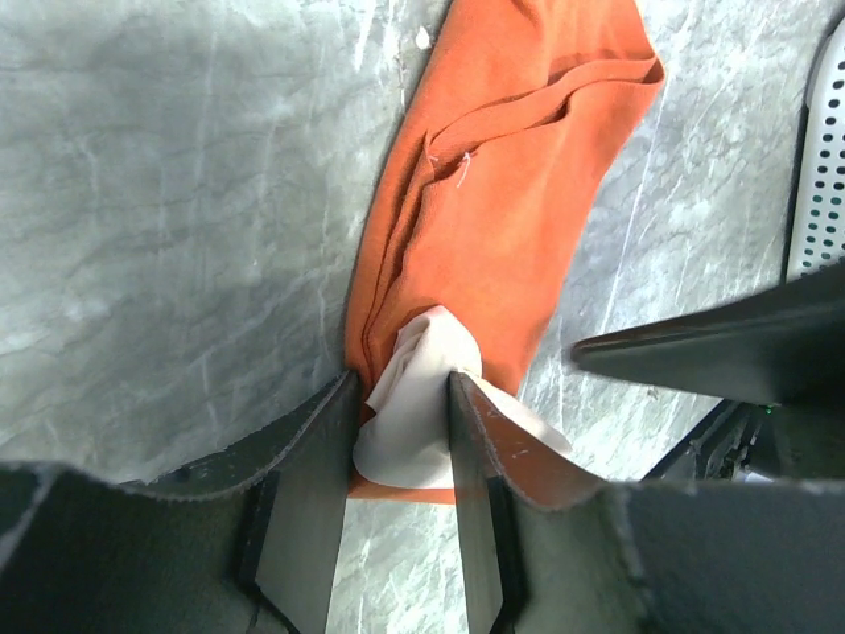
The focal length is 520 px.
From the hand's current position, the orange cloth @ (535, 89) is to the right.
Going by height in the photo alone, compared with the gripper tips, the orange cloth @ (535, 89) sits higher.
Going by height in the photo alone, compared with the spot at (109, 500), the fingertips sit higher.
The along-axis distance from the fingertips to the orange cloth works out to 70 millimetres.
